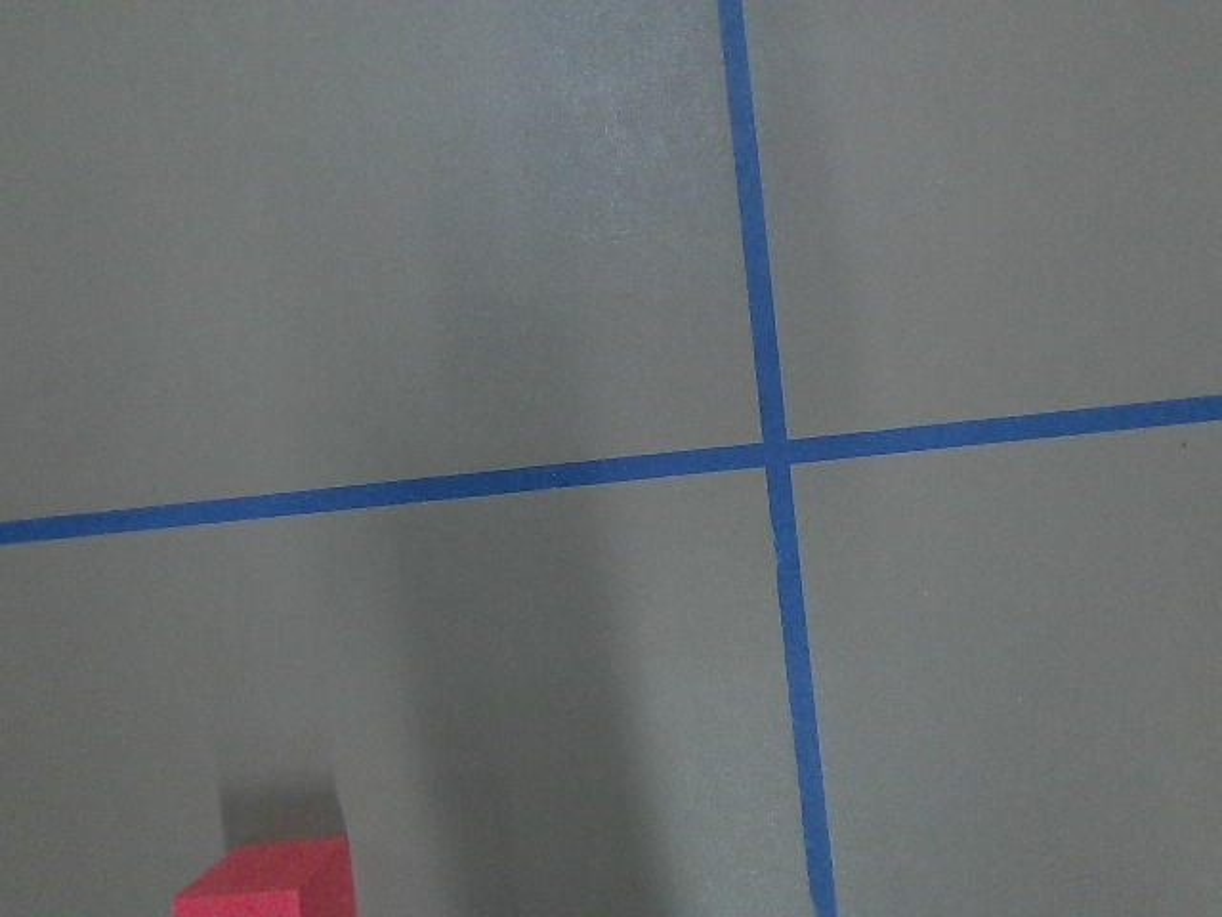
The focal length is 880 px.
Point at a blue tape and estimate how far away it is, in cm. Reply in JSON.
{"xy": [799, 677], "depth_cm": 36.5}
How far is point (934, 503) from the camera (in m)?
0.36
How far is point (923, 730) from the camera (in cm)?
36.2
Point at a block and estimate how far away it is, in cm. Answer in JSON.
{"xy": [291, 877], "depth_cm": 33.8}
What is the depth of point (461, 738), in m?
0.38
